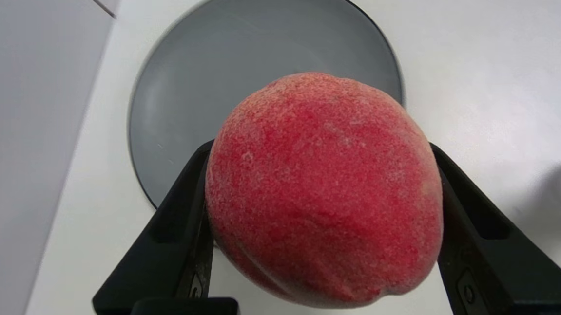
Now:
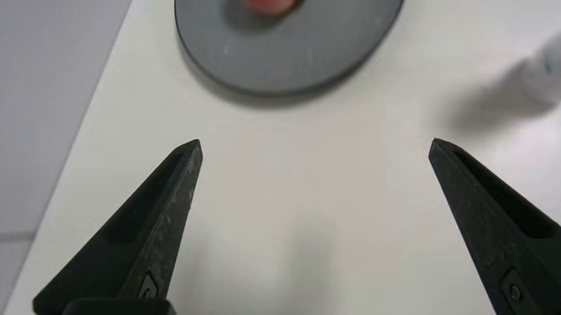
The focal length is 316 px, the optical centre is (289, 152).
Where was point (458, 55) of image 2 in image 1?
[478, 167]
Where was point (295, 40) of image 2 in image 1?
hidden
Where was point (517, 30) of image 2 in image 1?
[541, 132]
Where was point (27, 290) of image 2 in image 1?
out of view
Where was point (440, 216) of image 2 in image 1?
out of view
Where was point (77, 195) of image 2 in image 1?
out of view
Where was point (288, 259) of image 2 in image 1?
out of view
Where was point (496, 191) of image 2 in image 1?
on the gripper
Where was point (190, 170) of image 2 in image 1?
on the gripper
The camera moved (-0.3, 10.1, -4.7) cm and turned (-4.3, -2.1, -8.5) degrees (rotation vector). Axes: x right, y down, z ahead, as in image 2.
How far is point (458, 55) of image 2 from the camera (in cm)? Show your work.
Match in image 1: (478, 167)
Lens distortion: small
Without the rotation = (478, 167) rotated by (4.3, 2.1, 8.5) degrees = (491, 173)
Disparity in y = 173 - 55 = 118 px
Pixels from centre = 173 - 152 = 21 px
Depth = (focal length × move down - pixels from centre × move ahead) / disparity = (316 × 10.1 - 21 × (-4.7)) / 118 = (3191.6 - (-98.7)) / 118 = 3290.3 / 118 = 27.9 cm
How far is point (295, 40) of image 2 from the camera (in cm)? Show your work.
Match in image 1: hidden, so can't triangulate
Depth ≈ 31.0 cm
